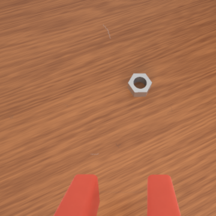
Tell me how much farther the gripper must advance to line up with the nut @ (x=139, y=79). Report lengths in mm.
Approximately 123 millimetres.
